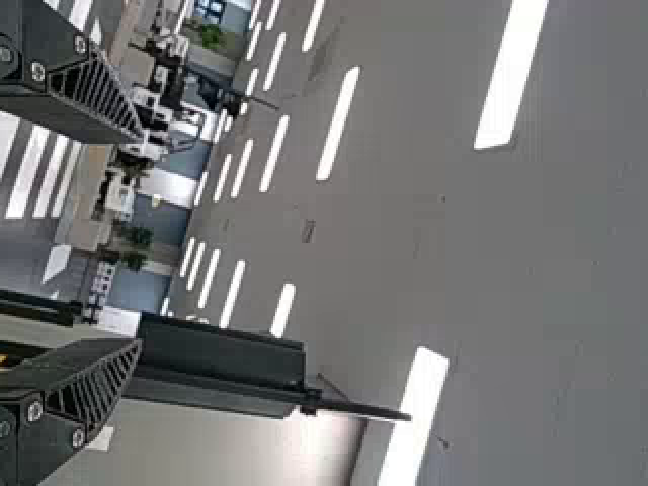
- depth check: the surface at 507,318 beyond the surface at 420,248?
- Nope
- Tell me how far it is between the ceiling near 572,254 and the surface at 420,248. A rough figure will do.
- 1.0 meters
- The ceiling near 572,254 or the surface at 458,241, which one's closer?
- The ceiling near 572,254
- The surface at 446,148 is it farther from camera than the surface at 79,215?
- Nope
- Is the camera closer to the surface at 189,322 than to the surface at 237,233?
- Yep
- Measure the straight-line distance from the surface at 237,233 to the surface at 446,148. A rough figure will do.
- 5.1 meters
- How far is the surface at 189,322 located from the surface at 507,318? A rough figure will do.
- 1.4 meters
